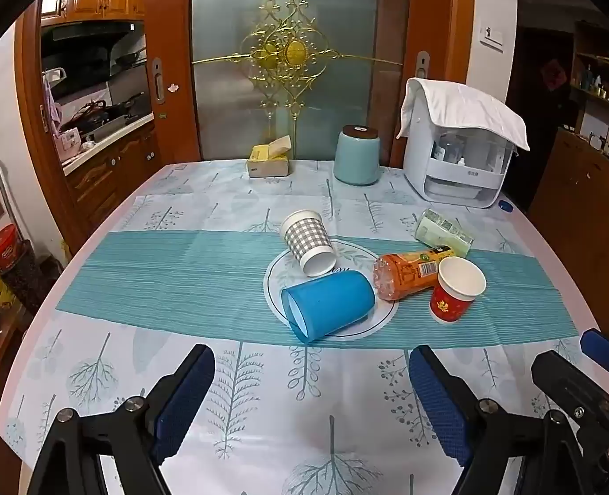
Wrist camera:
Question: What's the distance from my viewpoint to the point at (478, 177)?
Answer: 21.1 in.

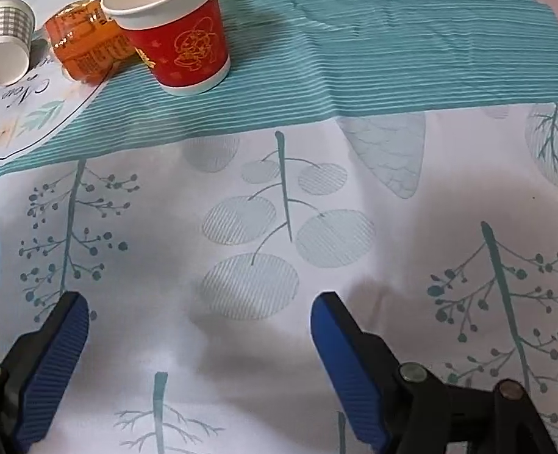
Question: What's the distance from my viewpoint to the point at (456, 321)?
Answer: 5.8 in.

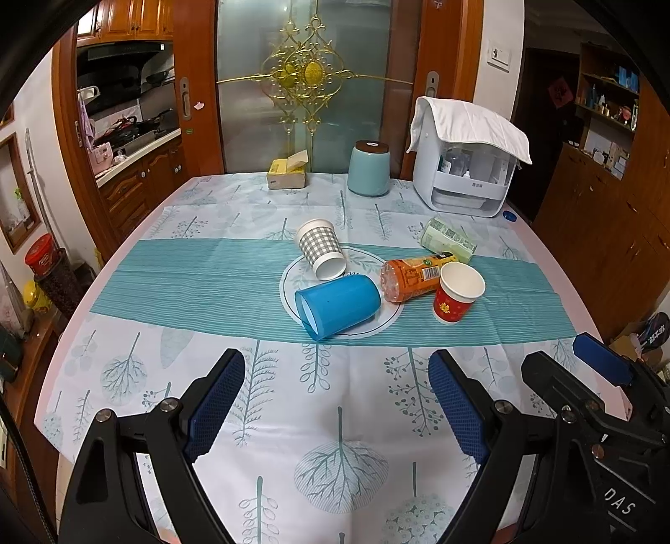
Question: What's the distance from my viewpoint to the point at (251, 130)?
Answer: 26.8 in.

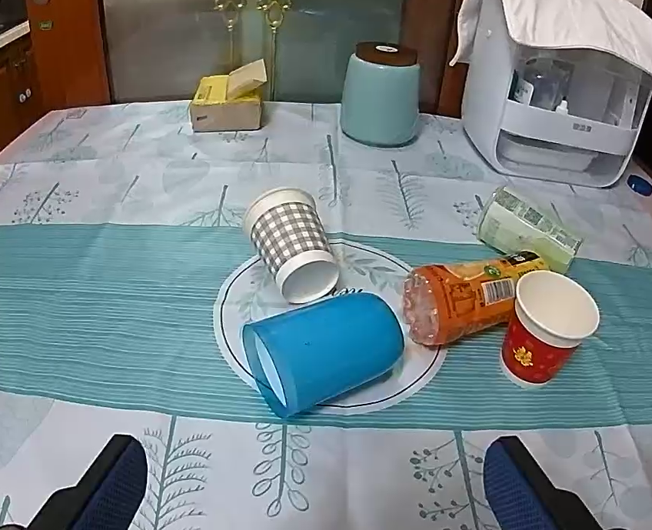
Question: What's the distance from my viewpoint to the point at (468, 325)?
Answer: 14.0 in.

